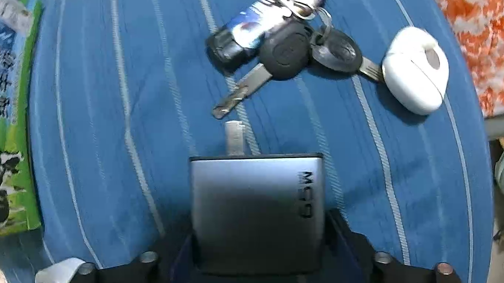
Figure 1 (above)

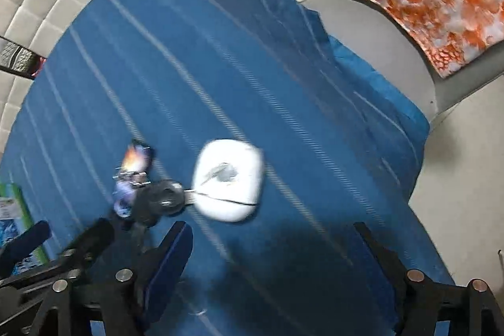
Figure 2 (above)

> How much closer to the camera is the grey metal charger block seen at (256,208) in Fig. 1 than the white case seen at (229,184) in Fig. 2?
0.065 m
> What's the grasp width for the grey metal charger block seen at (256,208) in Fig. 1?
0.059 m
